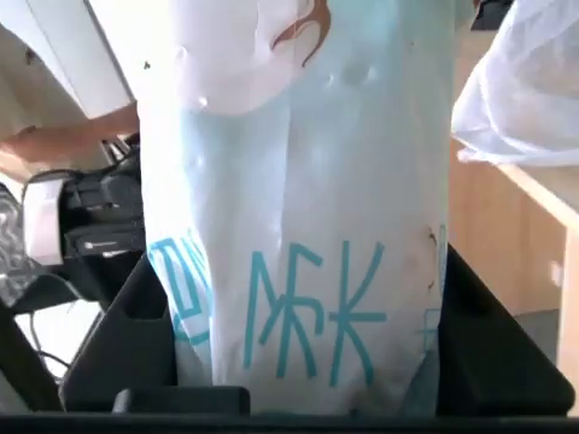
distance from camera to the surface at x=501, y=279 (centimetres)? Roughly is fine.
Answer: Maybe 132 cm.
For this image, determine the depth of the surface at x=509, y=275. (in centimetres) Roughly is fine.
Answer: 131 cm or so.
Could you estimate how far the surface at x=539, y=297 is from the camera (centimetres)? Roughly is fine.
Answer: The camera is 134 cm from the surface at x=539, y=297.
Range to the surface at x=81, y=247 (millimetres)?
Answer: It's about 527 mm away.
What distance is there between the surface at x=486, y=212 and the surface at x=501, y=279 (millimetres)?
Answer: I get 263 mm.
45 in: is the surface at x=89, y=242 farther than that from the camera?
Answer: no
